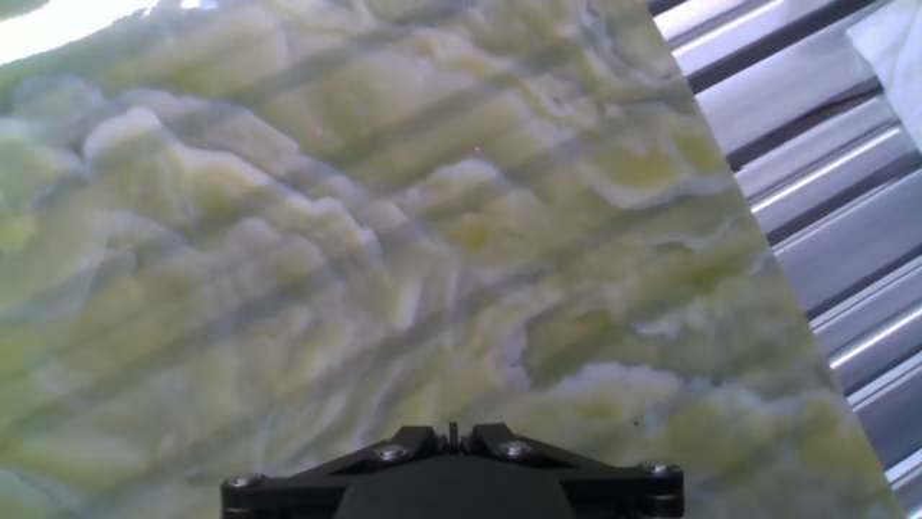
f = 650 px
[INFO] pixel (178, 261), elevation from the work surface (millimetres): 0
